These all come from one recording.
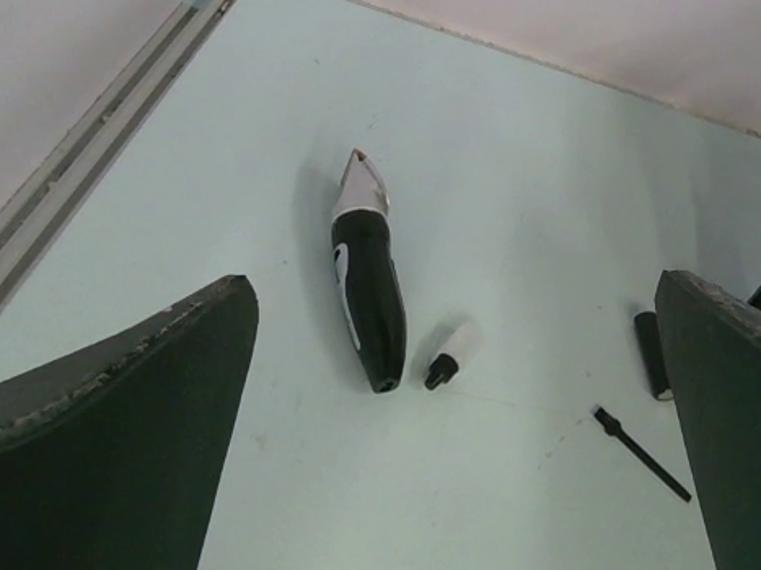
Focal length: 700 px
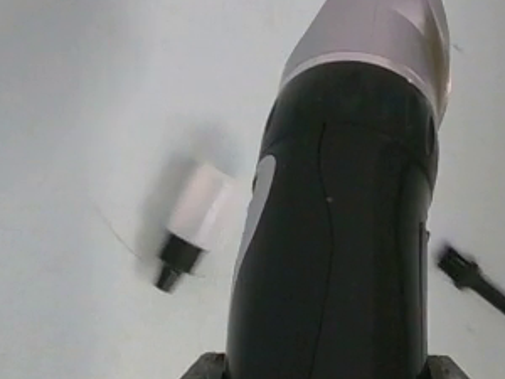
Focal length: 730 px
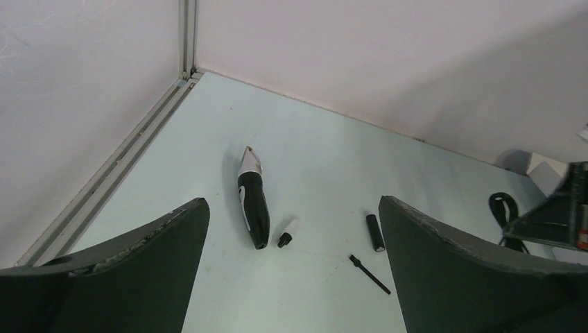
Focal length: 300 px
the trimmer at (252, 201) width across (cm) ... 4
